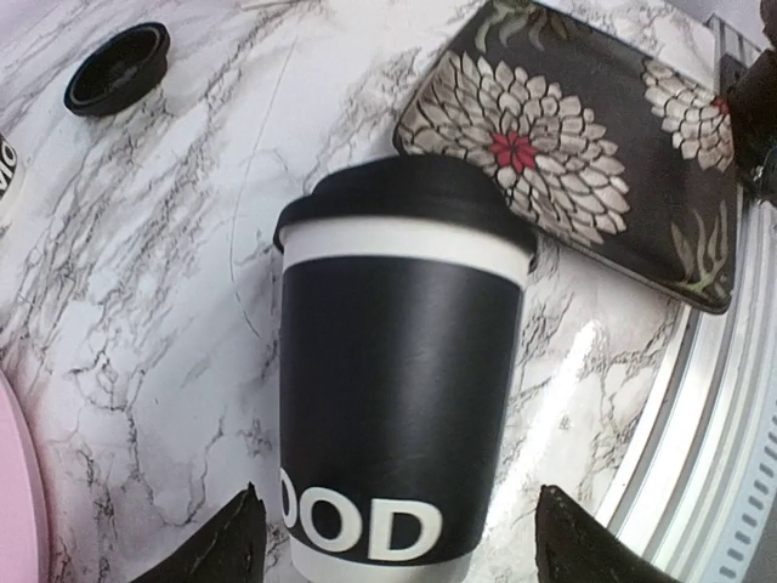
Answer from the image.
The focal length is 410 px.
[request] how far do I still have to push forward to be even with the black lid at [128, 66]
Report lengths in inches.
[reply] 8.5 inches
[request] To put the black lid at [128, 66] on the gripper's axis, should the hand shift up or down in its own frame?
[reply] Up
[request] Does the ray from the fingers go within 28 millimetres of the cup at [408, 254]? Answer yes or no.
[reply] No
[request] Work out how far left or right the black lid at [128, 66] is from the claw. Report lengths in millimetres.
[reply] 202 millimetres to the left
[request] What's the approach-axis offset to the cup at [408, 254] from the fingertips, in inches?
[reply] 1.2 inches
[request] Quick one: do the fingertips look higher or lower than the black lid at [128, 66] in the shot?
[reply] Lower
